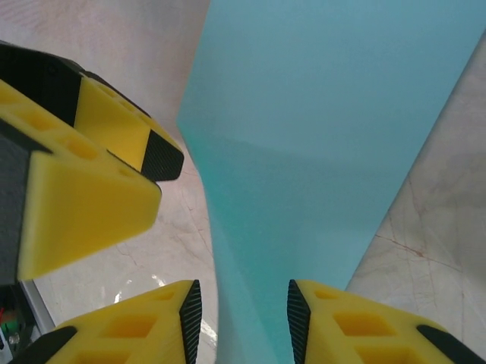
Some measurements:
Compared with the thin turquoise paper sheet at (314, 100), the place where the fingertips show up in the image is lower.
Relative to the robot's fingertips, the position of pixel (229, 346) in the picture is lower.
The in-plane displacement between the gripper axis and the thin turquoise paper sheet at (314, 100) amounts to 34 mm right and 45 mm up.
